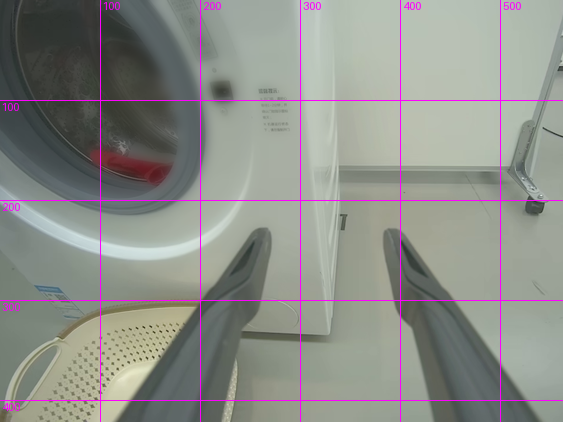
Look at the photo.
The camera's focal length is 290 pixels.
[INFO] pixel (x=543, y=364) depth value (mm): 428
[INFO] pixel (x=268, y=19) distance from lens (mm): 248
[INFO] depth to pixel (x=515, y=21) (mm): 614
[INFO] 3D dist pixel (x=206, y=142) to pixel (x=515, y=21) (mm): 799
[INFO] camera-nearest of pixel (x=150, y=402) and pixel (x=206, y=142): pixel (x=150, y=402)
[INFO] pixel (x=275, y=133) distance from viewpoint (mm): 307
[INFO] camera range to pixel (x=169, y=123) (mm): 736
